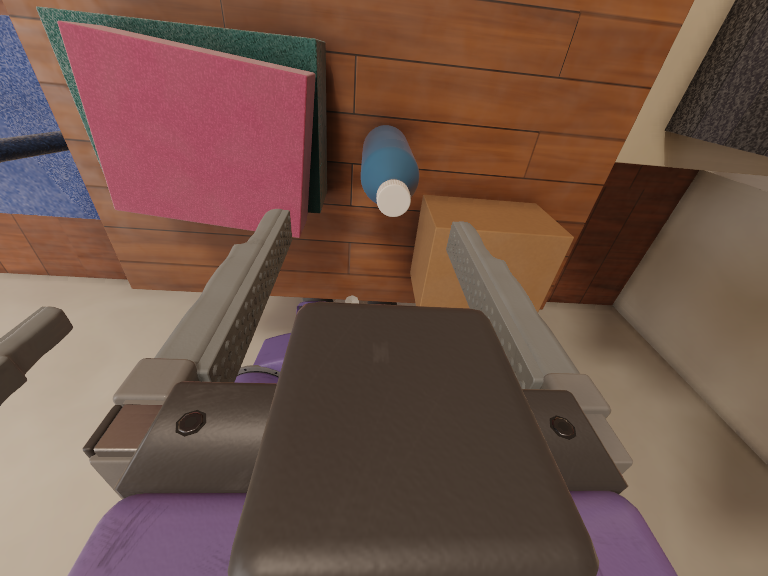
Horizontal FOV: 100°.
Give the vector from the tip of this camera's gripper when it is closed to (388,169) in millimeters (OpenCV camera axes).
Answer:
(11, -97, 177)

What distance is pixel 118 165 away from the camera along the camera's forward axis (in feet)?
1.172

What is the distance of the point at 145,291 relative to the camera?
143.1 cm

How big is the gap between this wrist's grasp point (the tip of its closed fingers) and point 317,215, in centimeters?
41.8

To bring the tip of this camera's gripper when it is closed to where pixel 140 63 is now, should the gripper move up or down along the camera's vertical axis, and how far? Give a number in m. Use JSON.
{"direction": "up", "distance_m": 0.183}

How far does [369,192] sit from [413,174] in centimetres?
5.4

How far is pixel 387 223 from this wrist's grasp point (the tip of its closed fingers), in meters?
0.414

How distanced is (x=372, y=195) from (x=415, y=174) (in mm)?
54

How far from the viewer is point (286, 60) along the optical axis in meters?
0.356

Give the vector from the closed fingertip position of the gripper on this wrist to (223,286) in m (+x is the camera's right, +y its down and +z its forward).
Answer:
(-0.045, 0.029, -0.064)

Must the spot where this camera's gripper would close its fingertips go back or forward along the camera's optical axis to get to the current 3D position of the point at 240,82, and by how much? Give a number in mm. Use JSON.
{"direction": "forward", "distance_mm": 150}

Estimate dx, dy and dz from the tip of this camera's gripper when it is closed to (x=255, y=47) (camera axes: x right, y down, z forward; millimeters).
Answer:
(-133, -231, 182)

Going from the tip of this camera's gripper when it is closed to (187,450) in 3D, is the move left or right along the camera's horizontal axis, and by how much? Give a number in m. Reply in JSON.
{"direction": "left", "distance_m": 0.025}

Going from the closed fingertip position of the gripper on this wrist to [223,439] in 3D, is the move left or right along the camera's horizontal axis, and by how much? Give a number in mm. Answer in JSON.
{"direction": "left", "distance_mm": 20}

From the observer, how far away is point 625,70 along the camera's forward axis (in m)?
0.448

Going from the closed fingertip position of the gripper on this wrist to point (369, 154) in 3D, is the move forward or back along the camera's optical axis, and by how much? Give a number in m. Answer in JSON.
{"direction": "forward", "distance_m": 0.204}

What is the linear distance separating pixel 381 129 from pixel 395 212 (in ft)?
0.624

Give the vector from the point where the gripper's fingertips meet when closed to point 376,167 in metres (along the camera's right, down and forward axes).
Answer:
(-0.002, -0.102, 0.185)

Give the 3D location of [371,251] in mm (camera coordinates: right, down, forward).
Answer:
(-23, -68, 603)

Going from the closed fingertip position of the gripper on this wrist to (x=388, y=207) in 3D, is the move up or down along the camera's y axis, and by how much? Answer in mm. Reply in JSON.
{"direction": "up", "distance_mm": 51}
